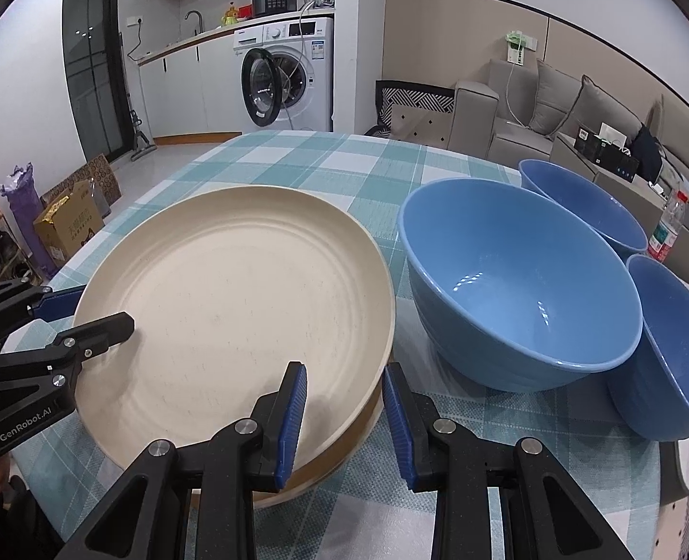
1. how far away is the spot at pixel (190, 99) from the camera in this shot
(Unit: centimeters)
170.6
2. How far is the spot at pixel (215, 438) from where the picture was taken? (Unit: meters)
0.064
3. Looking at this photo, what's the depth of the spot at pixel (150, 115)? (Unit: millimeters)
1890
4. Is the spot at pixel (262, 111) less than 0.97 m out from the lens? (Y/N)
N
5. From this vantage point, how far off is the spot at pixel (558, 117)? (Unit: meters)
1.108
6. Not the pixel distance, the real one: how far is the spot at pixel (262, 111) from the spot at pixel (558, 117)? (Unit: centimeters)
165.6
